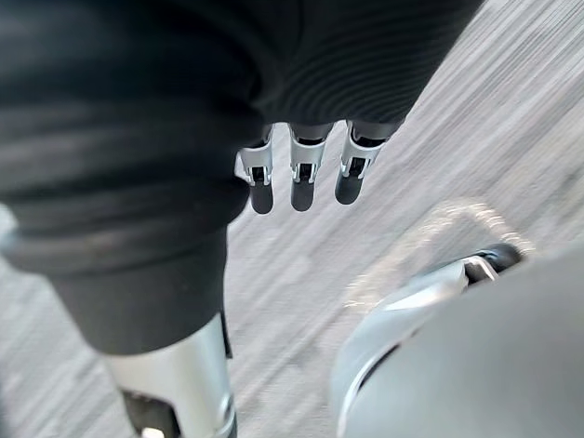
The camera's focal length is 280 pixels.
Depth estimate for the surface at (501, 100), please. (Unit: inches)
About 22in from the camera.
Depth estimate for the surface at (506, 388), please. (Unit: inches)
About 4in from the camera.
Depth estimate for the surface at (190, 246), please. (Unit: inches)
About 2in from the camera.
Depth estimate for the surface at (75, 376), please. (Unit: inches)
About 33in from the camera.
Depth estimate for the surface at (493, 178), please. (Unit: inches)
About 21in from the camera.
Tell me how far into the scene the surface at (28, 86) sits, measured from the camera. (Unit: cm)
It's roughly 4cm from the lens.
